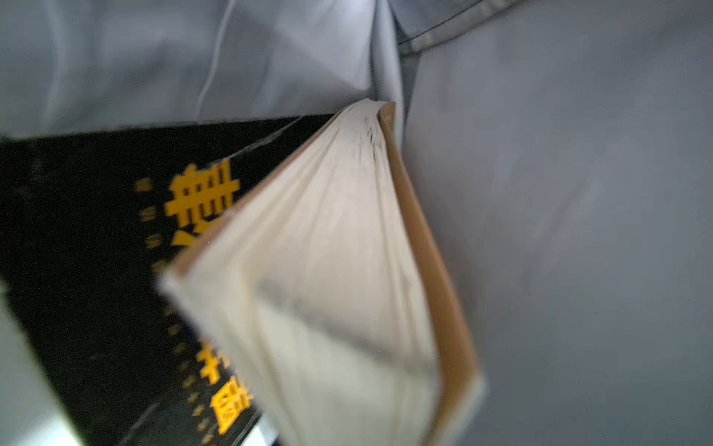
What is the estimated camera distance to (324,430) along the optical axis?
0.177ft

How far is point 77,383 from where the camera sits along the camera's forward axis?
0.09 metres

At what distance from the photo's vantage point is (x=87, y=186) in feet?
0.29

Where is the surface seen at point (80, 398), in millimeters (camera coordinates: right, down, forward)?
(-102, 64, 92)

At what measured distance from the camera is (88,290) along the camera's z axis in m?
0.09

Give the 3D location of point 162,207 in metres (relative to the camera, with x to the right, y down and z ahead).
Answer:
(-0.084, -0.002, 0.107)

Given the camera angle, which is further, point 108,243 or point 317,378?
point 108,243

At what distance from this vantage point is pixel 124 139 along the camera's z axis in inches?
3.74

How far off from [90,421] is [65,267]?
0.188 feet

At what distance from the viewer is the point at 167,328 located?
0.364 feet

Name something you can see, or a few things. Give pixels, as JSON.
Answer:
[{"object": "brown-covered book", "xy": [328, 251]}]

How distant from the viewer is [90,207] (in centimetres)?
8.8

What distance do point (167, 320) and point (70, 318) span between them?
30 millimetres

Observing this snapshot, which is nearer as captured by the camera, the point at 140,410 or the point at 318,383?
the point at 318,383

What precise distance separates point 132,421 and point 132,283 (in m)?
0.06

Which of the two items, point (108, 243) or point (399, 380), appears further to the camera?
point (108, 243)

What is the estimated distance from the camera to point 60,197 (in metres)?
0.08

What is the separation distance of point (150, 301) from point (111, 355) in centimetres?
2.0
